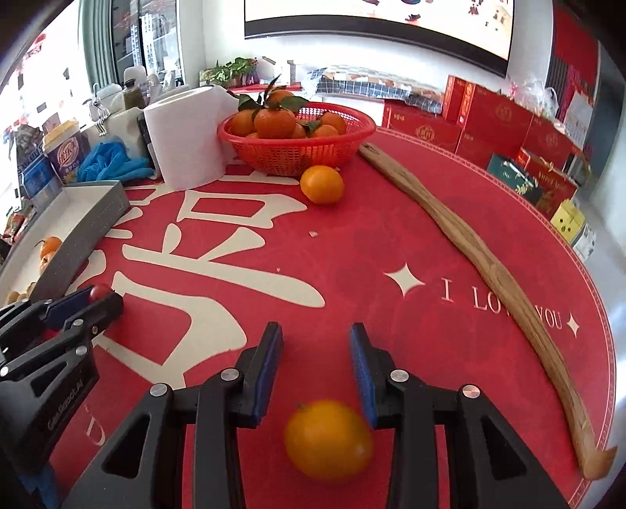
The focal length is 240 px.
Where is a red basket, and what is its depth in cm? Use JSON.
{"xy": [285, 157], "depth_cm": 20.1}
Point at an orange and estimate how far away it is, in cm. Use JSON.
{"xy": [320, 183], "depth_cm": 18.2}
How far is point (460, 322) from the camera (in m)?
0.135
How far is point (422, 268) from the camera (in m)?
0.162
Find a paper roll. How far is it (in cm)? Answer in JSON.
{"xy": [183, 122], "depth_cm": 17.0}
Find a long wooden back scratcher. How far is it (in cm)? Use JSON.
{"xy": [509, 297], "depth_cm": 13.6}
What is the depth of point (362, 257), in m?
0.167
